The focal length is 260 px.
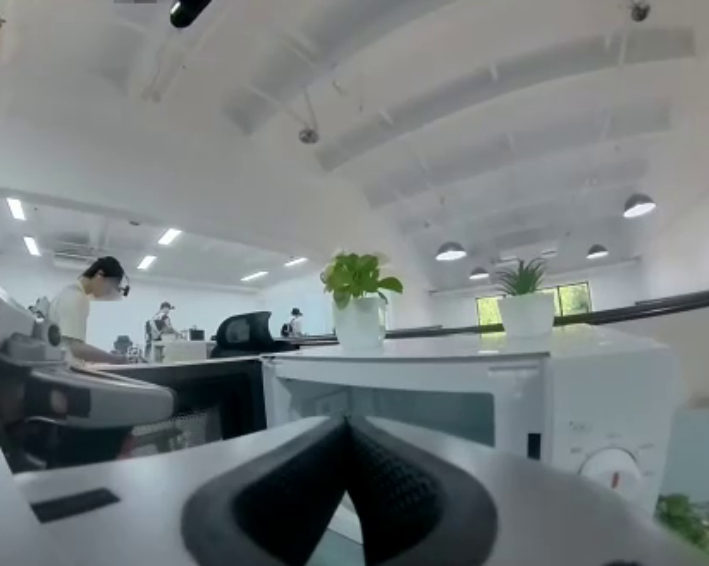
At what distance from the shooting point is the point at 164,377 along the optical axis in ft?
0.817

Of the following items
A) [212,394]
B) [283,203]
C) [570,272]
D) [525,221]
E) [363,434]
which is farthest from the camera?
[570,272]

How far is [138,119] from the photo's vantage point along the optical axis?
1.972m

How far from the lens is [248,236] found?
124.58 inches

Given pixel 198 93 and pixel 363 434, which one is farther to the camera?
pixel 198 93

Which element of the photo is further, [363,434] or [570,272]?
[570,272]

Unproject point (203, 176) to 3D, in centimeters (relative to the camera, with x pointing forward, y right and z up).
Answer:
(263.8, -173.0, 124.2)

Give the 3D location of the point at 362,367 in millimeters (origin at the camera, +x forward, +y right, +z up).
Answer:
(255, 8, -86)

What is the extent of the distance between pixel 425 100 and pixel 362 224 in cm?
245.6

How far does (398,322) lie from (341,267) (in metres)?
5.365

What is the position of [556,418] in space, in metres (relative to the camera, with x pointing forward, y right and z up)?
(0.134, 0.135, -0.089)

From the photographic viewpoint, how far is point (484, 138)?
10.604 feet

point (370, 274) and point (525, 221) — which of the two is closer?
point (370, 274)

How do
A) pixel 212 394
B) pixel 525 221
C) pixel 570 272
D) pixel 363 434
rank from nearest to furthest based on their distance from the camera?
pixel 363 434 < pixel 212 394 < pixel 525 221 < pixel 570 272

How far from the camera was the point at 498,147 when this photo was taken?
3.321 meters

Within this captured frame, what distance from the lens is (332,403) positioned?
1.498 ft

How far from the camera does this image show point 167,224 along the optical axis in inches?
95.08

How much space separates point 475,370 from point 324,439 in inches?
5.90

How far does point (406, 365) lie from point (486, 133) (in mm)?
4061

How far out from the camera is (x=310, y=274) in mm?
5463

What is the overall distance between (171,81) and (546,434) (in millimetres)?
3353

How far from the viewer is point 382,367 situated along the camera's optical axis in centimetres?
24.1

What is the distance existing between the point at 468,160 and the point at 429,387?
14.286 ft
